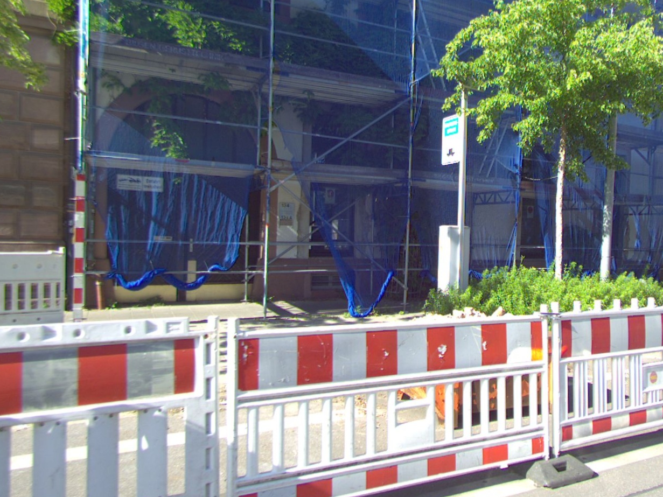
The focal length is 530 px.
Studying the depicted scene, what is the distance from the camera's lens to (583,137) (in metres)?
8.89

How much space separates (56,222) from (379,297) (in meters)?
5.72

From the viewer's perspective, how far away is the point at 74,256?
9.10m

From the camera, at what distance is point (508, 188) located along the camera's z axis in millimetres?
10534

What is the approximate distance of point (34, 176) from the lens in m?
8.86

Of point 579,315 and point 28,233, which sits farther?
point 28,233

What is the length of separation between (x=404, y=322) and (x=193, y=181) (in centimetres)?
457

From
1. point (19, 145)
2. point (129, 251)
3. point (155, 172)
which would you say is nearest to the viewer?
point (129, 251)

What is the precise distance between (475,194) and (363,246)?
9.74 feet

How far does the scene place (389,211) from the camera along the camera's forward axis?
10.9 meters

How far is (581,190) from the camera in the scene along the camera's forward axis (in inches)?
439

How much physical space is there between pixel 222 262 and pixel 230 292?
6.85 ft

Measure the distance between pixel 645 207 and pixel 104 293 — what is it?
1372 cm

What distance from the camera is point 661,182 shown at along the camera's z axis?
14422 mm

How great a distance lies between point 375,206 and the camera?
11.1 meters

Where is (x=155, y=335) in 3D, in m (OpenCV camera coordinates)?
(-2.29, 1.11, 7.36)

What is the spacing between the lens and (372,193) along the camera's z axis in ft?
36.5

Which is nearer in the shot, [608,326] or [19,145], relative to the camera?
[608,326]

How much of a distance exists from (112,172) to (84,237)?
2.20 metres

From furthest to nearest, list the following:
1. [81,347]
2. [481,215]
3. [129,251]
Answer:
1. [481,215]
2. [129,251]
3. [81,347]

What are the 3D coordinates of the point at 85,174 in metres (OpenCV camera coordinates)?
(-3.27, -0.96, 7.62)

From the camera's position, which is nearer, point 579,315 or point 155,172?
point 579,315

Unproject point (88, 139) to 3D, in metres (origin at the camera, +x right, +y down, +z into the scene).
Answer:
(-3.52, -1.54, 8.28)
